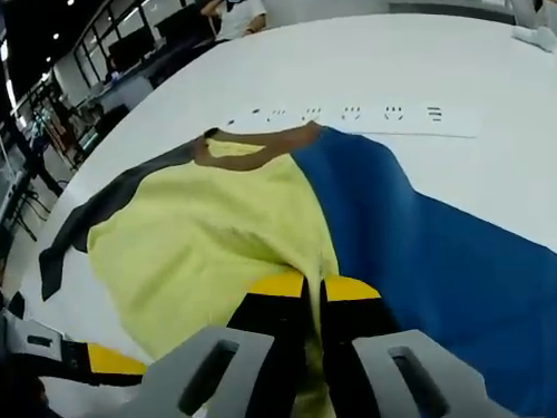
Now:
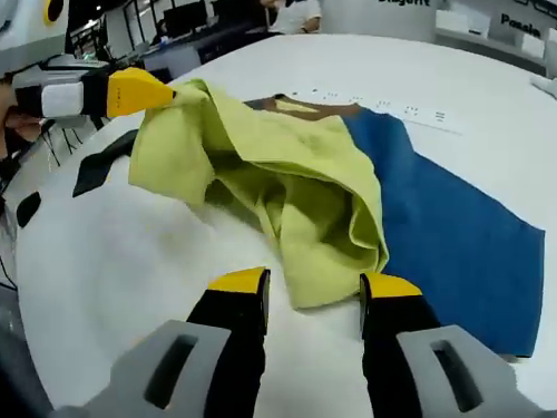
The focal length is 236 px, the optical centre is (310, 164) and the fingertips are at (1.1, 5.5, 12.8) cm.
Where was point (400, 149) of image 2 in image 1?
[392, 194]
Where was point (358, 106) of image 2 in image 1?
[315, 126]
